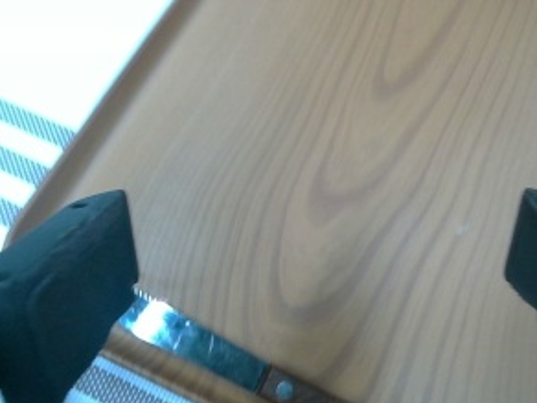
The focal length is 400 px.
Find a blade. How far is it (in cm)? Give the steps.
Position in the image: (153, 321)
Opposite edges: (186, 359), (202, 326)
Apparent size = √((202 - 186)² + (359 - 326)²) = 37 px
Actual size ≈ 1.5 cm
Depth = focal length × actual size / apparent size = 400 × 1.5 / 37 = 16.2 cm
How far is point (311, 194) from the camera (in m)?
0.19
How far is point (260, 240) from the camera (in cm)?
18.3
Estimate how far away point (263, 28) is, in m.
0.23
